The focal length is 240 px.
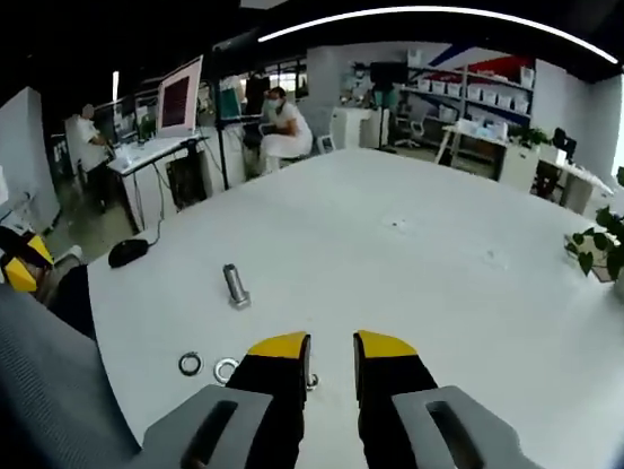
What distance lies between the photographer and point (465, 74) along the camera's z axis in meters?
3.278

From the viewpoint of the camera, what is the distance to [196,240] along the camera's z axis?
47.1 centimetres

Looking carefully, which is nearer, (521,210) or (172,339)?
(172,339)

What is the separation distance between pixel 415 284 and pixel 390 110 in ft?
13.803

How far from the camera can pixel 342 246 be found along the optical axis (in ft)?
1.435

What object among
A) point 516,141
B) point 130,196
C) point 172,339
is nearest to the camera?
point 172,339

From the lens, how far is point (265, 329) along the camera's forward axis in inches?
11.53

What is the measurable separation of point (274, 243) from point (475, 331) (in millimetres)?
375

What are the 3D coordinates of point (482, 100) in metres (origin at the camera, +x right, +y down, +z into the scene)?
(3.303, -2.619, 3.244)

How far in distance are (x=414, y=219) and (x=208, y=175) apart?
6.754 feet

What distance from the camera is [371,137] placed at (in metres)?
3.720

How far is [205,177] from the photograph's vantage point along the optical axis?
2078 mm

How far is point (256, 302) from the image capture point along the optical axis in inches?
13.10

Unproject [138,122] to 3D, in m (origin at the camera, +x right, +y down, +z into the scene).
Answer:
(-3.024, -1.871, 2.974)

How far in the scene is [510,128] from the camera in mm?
2052

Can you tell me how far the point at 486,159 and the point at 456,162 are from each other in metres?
0.854

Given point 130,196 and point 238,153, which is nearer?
point 130,196

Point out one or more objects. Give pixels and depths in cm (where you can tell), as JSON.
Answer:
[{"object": "silver washer", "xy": [225, 370], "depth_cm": 23.9}, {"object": "black ring", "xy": [190, 363]}, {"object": "stud", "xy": [313, 382], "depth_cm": 22.5}, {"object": "mouse", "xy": [126, 252], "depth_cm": 41.0}, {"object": "larger bolt", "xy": [236, 285], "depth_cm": 30.7}]
